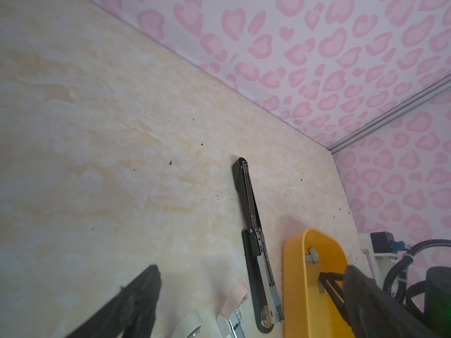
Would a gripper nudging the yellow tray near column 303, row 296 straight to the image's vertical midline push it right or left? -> left
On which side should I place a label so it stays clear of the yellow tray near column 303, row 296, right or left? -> left
